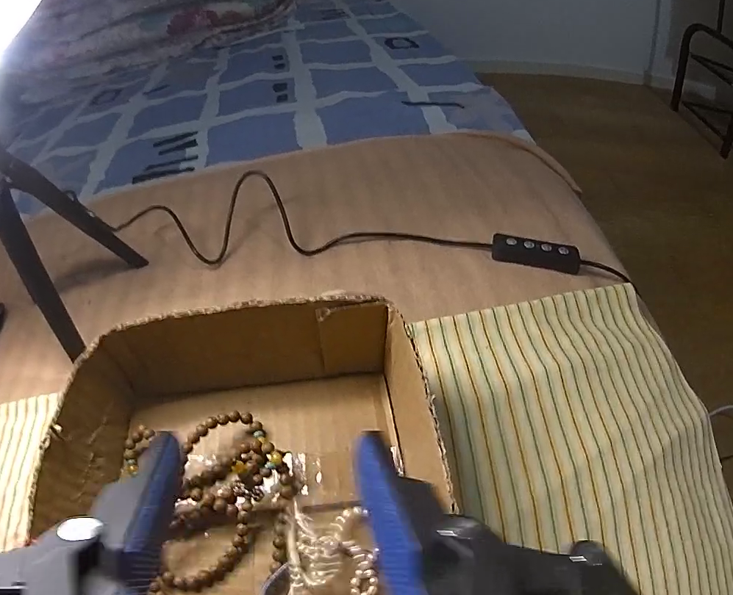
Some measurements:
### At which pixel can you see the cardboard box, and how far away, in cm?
(234, 343), 23.1 centimetres

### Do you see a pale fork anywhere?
no

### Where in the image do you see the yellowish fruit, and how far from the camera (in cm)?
can't see any yellowish fruit

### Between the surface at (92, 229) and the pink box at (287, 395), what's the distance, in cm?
can't see any pink box

